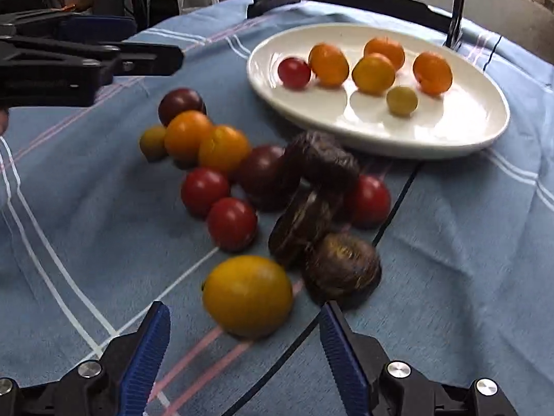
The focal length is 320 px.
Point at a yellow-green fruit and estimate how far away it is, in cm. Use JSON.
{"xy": [248, 293], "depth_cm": 13.4}
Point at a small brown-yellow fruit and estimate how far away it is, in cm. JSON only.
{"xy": [403, 99], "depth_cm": 22.6}
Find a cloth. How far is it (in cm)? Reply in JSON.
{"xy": [517, 253], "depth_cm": 15.3}
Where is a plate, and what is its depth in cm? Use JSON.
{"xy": [460, 123], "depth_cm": 22.6}
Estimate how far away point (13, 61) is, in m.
0.09
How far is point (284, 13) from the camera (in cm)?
45.8
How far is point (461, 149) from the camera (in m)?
0.17
